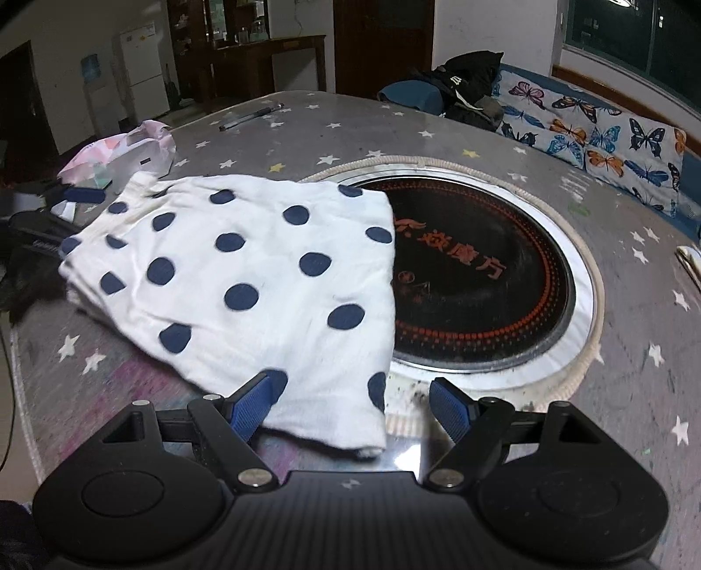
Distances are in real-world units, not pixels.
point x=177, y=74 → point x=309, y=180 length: 463 centimetres
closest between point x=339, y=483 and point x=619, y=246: point x=339, y=483
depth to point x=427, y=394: 17 centimetres
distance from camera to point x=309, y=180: 32 centimetres
